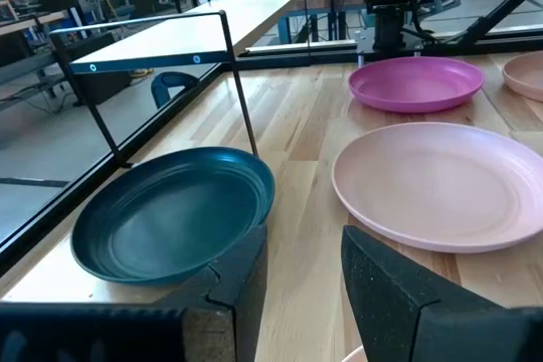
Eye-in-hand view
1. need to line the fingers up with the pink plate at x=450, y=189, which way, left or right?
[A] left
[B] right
B
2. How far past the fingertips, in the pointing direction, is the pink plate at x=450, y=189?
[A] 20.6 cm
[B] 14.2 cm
A
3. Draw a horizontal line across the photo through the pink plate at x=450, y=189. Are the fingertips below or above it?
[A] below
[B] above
A
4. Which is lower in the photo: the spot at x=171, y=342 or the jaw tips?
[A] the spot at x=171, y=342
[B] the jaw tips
A
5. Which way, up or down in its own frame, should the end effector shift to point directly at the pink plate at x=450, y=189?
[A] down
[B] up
A
